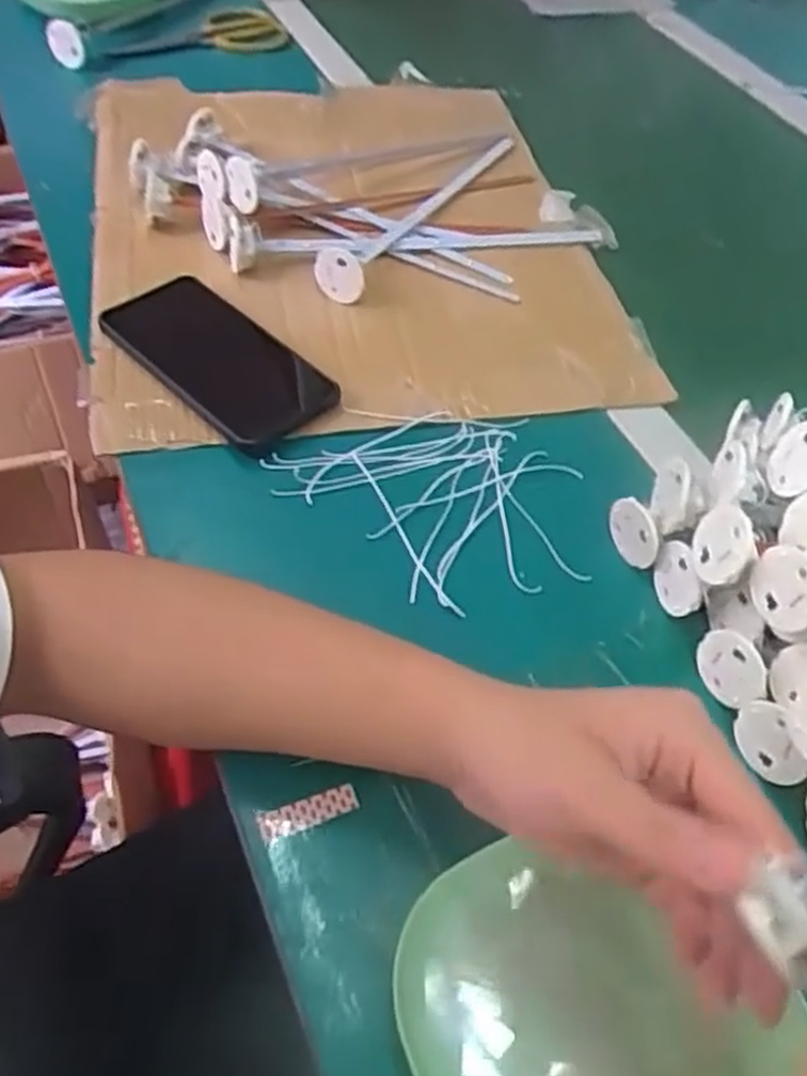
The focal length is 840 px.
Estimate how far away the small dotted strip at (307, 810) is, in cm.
37.5
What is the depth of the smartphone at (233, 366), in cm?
54.3
